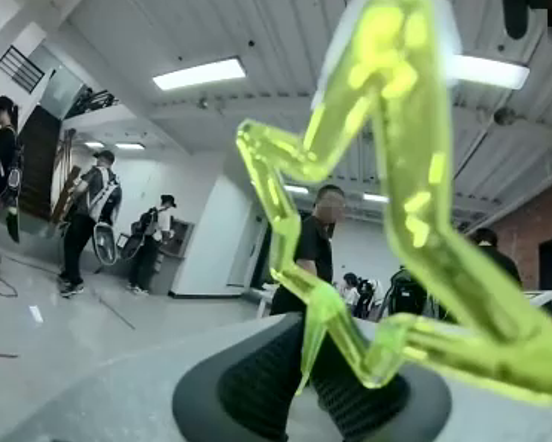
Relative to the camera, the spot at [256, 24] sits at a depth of 166.1 centimeters.
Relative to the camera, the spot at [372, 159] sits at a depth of 331.7 centimeters.
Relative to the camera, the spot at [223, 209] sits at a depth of 454.1 centimeters.
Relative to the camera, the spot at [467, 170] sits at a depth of 267.0 centimeters.
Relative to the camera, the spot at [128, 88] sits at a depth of 308.6 centimeters.
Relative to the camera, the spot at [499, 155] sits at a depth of 207.9 centimeters.
